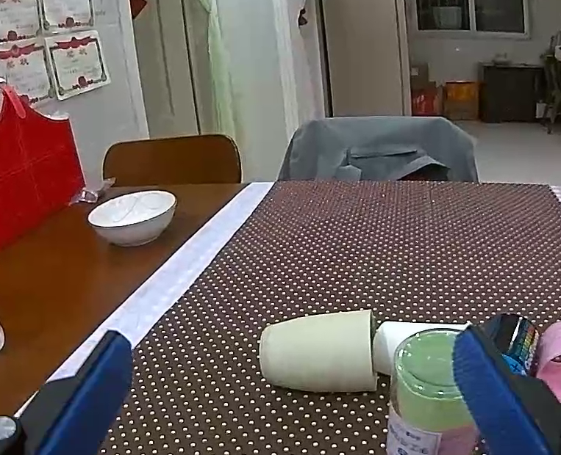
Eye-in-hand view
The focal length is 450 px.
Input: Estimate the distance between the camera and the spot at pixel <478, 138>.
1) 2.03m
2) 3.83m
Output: 2
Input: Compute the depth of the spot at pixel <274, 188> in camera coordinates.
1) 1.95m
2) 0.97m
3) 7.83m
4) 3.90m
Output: 2
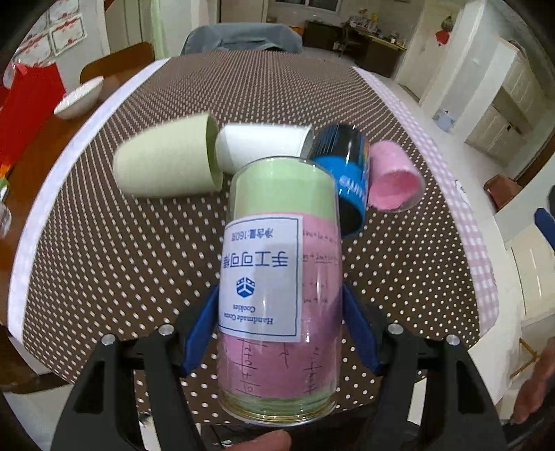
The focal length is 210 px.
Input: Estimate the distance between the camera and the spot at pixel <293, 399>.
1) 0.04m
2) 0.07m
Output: 2
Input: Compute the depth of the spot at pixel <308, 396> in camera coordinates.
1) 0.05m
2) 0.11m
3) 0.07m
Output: 3
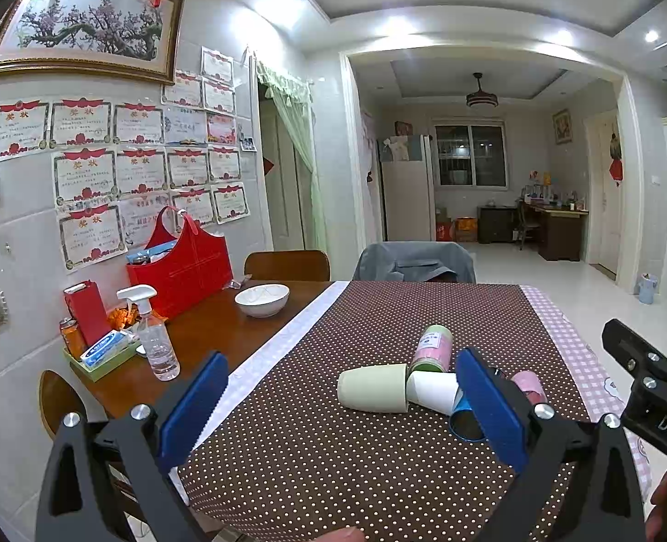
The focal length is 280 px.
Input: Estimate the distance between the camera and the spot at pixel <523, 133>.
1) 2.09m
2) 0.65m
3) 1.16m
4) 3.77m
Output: 4
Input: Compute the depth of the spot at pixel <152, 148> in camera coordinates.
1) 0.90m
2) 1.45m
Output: 1
